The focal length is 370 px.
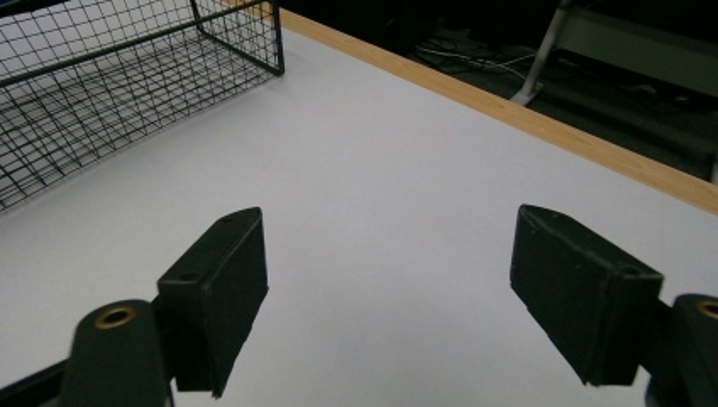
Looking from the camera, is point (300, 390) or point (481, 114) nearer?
point (300, 390)

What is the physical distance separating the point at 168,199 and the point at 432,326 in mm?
202

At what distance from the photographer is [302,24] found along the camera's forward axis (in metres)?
0.490

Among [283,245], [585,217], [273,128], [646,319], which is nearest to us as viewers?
[646,319]

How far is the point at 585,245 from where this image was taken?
76mm

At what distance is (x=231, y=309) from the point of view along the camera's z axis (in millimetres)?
76

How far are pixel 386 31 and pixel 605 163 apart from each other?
1.487m

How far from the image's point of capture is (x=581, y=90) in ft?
5.530

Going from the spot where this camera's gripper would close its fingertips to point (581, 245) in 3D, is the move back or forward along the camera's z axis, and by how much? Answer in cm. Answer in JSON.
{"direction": "back", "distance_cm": 3.6}

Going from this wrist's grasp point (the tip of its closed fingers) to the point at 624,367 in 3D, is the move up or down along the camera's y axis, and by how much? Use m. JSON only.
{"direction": "down", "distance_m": 0.025}

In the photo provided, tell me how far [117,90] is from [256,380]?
31.2 cm

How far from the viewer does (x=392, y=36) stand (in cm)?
165.5

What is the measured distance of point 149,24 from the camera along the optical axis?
44.9 cm

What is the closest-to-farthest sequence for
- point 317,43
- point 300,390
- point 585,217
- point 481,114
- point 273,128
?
point 300,390, point 585,217, point 273,128, point 481,114, point 317,43

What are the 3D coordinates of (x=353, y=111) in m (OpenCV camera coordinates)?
(-0.005, -0.088, 0.352)

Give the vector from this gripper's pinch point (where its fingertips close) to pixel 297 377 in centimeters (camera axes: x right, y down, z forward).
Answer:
(-4.1, 8.4, 7.8)

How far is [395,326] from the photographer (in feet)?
0.697

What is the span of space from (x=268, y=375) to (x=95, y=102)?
0.993 ft

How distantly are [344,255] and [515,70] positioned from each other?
5.968 ft

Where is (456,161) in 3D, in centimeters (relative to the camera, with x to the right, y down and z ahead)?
(8.3, -3.5, 31.1)

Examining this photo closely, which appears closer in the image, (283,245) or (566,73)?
(283,245)

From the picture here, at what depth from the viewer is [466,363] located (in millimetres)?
201

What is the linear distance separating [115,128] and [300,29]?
0.877ft

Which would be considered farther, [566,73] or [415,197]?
[566,73]

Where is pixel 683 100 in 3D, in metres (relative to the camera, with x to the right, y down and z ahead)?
(1.479, -0.465, 1.664)

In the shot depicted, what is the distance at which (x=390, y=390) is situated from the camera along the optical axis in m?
0.189

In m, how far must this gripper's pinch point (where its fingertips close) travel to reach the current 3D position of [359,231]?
0.145
